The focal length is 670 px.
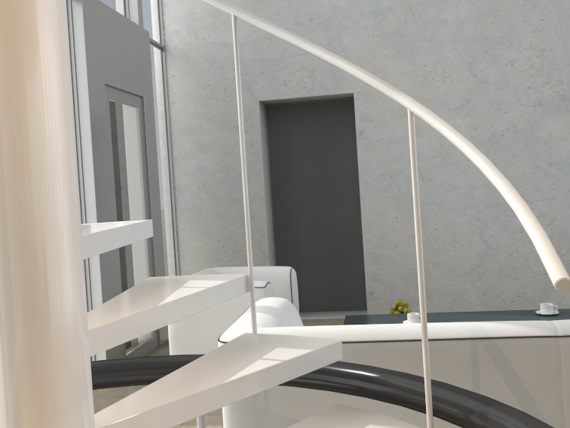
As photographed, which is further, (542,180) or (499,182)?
(542,180)

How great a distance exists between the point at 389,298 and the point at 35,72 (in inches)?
211

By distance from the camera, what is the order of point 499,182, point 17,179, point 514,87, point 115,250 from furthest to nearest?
point 514,87, point 115,250, point 499,182, point 17,179

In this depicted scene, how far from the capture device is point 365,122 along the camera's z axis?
622cm

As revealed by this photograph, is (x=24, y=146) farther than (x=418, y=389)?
No

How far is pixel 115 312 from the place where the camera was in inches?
65.3

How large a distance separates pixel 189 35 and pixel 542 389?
16.2 ft

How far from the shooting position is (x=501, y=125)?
605 cm

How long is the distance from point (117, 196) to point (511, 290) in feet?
11.7

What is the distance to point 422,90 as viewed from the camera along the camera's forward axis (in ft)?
20.1

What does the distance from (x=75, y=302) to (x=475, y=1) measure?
5591 mm

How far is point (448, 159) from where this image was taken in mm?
6129

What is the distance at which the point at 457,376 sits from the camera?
2534 mm

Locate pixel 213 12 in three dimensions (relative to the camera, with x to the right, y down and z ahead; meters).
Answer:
(-0.69, -1.94, 6.36)

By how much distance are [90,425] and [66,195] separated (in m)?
0.46

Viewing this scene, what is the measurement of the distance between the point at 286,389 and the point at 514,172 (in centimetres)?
413

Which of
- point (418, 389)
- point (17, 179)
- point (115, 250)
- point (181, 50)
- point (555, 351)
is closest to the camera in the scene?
point (17, 179)

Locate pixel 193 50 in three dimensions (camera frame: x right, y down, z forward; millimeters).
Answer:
(-888, -1586, 6411)

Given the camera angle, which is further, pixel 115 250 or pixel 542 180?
pixel 542 180

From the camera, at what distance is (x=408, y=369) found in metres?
2.56

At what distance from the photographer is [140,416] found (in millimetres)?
1507

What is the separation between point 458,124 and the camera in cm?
610

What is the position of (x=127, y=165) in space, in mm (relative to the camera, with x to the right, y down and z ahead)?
(-1238, -378, 5193)
